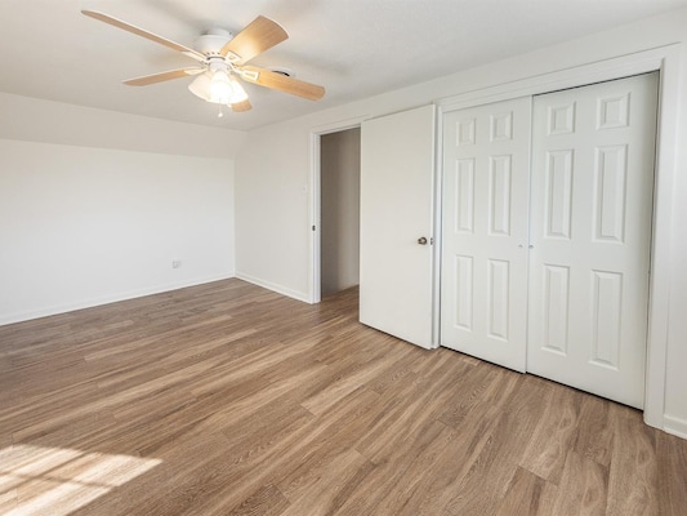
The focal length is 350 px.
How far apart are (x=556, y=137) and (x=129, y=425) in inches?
125

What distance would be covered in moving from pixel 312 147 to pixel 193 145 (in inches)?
70.7

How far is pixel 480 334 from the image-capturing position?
2.83 m

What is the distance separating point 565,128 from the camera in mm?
2321

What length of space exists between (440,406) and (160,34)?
9.18 ft

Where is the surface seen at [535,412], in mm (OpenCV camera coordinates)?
(1151, 926, 2166)

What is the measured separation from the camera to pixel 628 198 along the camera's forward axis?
213 centimetres

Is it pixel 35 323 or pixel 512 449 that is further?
pixel 35 323

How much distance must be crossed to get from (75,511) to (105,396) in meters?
0.97

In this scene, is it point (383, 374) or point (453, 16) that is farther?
point (383, 374)

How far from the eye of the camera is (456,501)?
4.99 feet

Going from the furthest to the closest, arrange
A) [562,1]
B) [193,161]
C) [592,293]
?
[193,161], [592,293], [562,1]

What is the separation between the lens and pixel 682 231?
6.30 ft

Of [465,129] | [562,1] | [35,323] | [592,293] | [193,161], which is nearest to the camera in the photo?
[562,1]

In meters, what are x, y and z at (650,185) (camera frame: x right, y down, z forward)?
(1.73, -0.41, 2.05)

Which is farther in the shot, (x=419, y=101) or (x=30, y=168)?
(x=30, y=168)

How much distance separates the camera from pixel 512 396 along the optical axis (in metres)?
2.33

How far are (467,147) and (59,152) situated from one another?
4233mm

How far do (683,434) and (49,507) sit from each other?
3.09 meters

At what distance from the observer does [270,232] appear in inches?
190

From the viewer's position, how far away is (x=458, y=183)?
2.83 meters

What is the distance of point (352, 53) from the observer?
7.74 ft

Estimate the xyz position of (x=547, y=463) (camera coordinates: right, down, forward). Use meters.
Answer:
(0.98, 1.00, 1.74)
